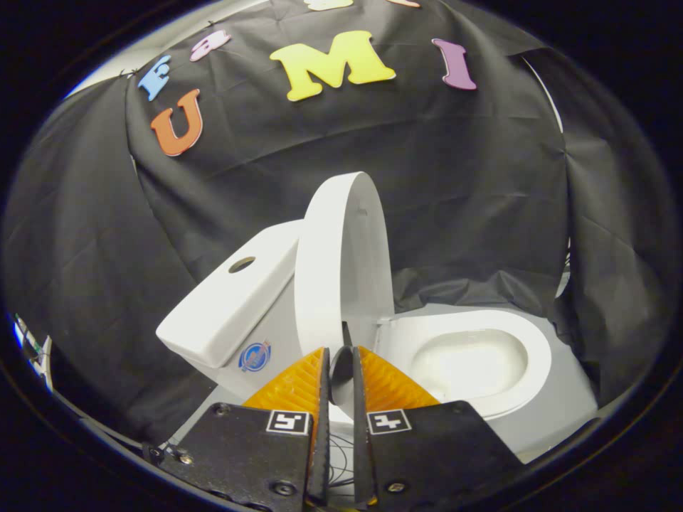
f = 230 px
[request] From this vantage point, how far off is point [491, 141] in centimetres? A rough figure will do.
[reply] 63 cm
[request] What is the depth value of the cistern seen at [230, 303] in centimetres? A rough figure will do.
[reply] 25 cm
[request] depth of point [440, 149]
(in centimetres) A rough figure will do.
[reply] 72 cm
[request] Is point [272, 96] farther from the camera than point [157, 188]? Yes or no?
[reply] no
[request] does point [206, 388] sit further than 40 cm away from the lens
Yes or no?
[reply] yes
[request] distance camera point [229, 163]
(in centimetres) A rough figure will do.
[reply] 80 cm
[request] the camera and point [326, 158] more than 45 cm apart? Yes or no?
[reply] yes
